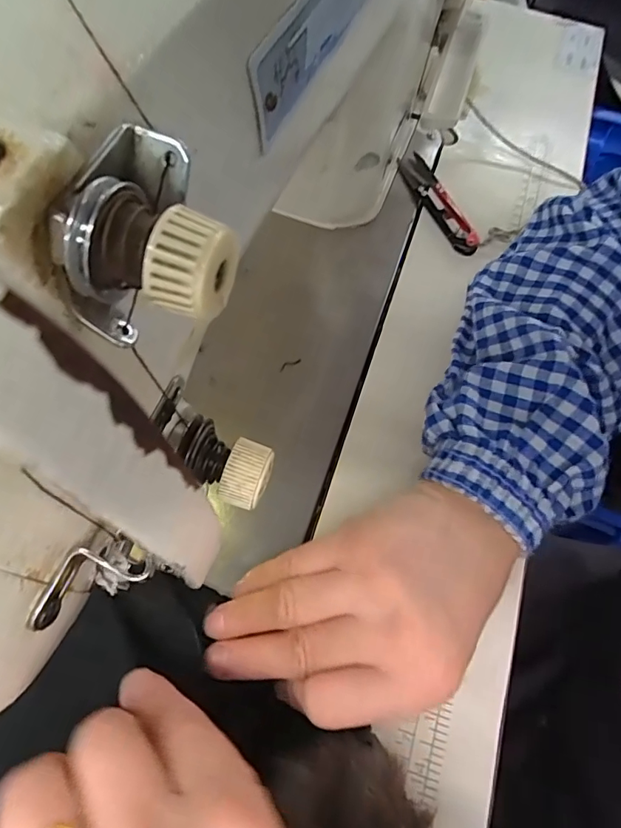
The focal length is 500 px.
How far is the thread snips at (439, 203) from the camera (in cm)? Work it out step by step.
Edges: (403, 157), (473, 254)
Real span ≈ 9.1 cm
Apparent span = √((473 - 403)² + (254 - 157)²) = 120 px
Distance from the camera = focal length · real span / apparent span = 500 · 9.1 / 120 = 37.9 cm
